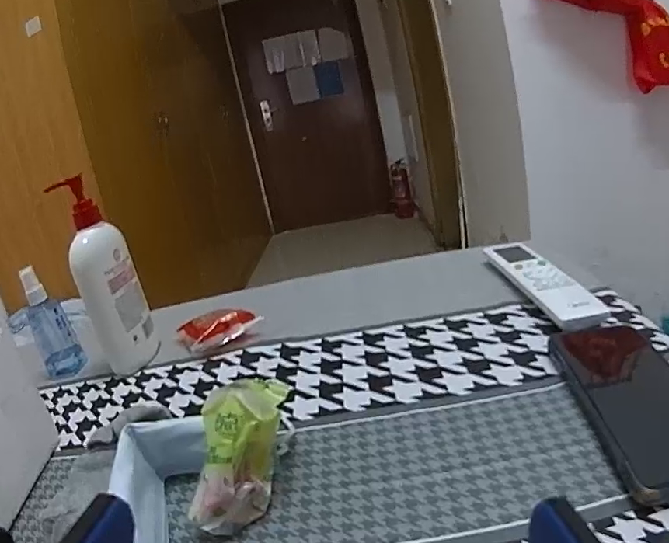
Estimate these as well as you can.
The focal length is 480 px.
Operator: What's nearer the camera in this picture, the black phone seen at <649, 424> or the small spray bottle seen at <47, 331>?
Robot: The black phone.
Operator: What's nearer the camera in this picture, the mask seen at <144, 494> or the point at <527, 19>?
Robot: The mask seen at <144, 494>.
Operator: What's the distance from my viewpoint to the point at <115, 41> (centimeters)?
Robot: ~161.1 cm.
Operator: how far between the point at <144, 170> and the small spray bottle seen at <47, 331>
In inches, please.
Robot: ~57.4 in.
